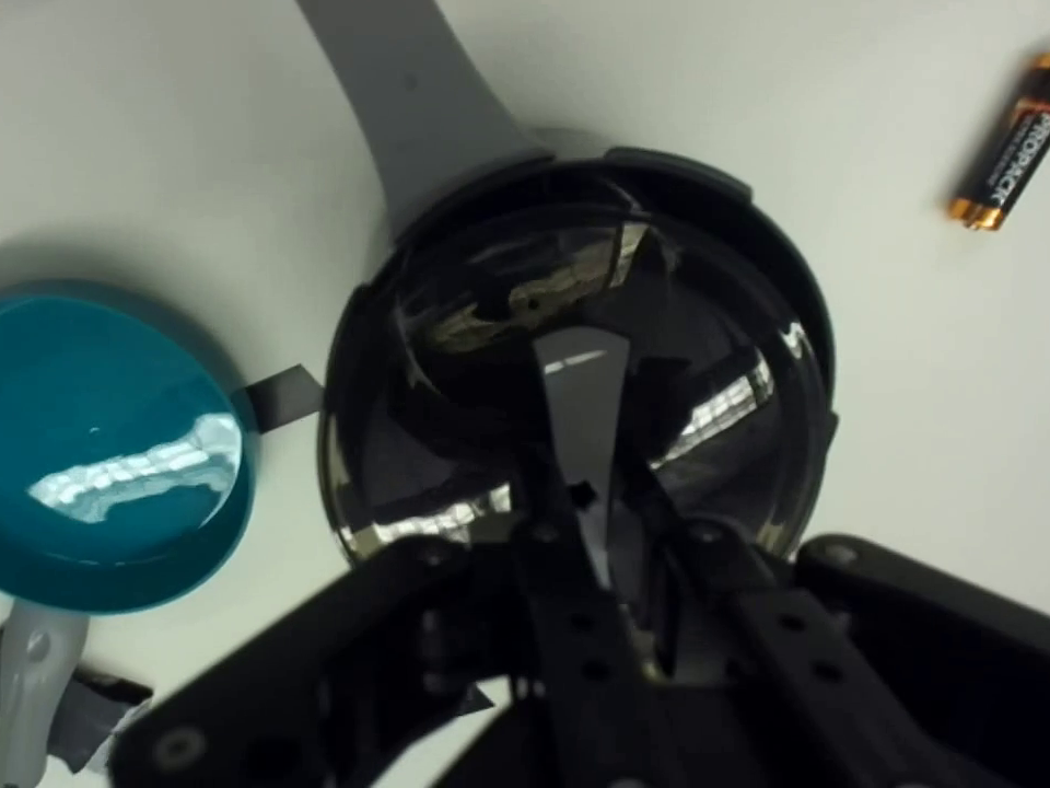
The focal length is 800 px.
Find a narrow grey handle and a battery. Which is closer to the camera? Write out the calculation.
Narrow grey handle: pixel (585, 393), depth ≈ 16.2 cm
Battery: pixel (1025, 143), depth ≈ 23.0 cm
Comparison: 16.2 < 23.0
Closer to the camera: narrow grey handle
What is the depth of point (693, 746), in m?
0.086
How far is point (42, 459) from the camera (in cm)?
27.3
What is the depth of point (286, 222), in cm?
24.4
